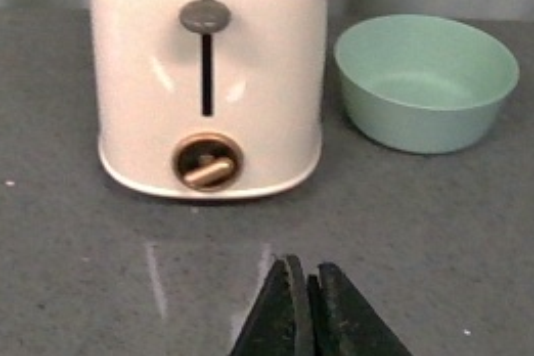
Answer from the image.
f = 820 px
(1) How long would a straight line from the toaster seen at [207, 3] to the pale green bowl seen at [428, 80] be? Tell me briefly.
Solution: roughly 26.5 cm
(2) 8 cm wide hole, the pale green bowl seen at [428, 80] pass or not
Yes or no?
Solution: No.
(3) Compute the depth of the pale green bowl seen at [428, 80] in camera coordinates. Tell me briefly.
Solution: 60.1 cm or so.
